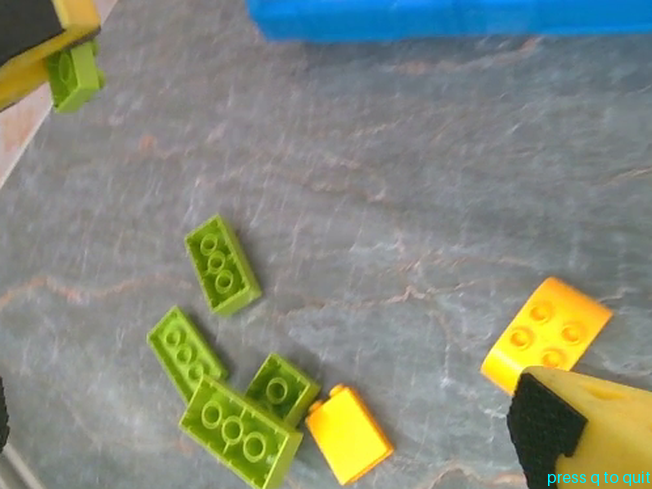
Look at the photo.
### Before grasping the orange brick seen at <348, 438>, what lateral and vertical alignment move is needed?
2.0 inches to the right and 6.5 inches down should do it.

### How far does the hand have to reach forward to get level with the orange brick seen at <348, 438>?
Around 4.8 inches to go.

